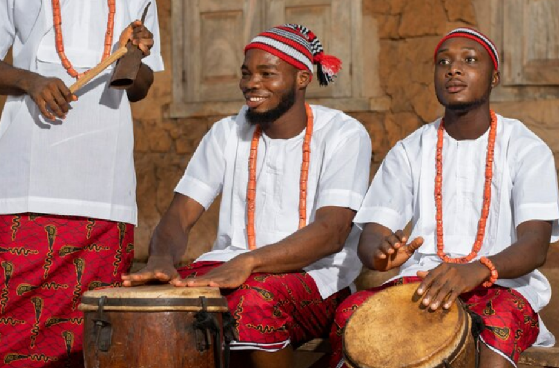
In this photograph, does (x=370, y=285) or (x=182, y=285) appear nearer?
(x=182, y=285)

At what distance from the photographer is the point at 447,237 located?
321 inches

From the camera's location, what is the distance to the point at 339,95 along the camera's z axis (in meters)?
12.8

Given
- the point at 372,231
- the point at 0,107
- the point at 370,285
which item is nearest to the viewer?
the point at 372,231

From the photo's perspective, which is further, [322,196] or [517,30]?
[517,30]

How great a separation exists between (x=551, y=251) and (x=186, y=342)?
493 cm

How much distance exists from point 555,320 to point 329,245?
2.90 m

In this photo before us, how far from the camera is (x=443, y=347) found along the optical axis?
21.1ft

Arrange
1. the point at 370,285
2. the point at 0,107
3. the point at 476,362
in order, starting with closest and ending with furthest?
the point at 476,362, the point at 370,285, the point at 0,107

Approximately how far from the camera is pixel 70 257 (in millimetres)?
7964

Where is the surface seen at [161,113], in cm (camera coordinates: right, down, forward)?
(-81, -49, 1367)

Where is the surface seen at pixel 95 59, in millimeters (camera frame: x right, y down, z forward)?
(-754, -508, 8153)

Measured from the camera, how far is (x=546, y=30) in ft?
38.7

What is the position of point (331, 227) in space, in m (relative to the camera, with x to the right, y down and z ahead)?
(0.22, 0.18, 8.23)

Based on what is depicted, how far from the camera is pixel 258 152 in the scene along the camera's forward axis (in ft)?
29.2

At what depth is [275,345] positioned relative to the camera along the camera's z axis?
25.1 ft

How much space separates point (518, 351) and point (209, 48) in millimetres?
6583

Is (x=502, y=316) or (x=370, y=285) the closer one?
(x=502, y=316)

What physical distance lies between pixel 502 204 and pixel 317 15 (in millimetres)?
5013

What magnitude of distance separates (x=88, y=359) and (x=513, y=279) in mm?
1841

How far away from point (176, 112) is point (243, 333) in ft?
19.9

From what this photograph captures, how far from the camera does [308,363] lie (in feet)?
28.4

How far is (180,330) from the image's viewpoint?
267 inches
